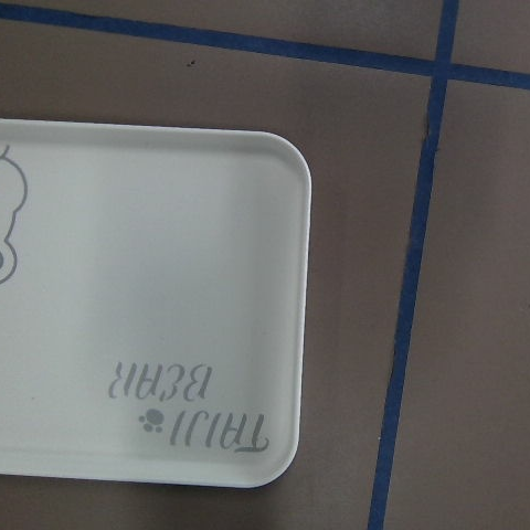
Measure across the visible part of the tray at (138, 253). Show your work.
Physical span ≈ 22.8 cm
Opposite edges: (124, 480), (142, 127)
Span in pixels = √((142 − 124)² + (480 − 127)²) = 353 px
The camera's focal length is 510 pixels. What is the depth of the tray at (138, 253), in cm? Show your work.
Depth = focal length × physical span ÷ span in pixels = 510 × 22.8 ÷ 353 = 32.9 cm
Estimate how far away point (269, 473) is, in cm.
32.9
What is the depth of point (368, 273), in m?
0.33
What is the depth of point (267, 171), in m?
0.33
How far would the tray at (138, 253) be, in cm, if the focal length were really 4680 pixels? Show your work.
Depth = focal length × physical span ÷ span in pixels = 4680 × 22.8 ÷ 353 = 302.3 cm
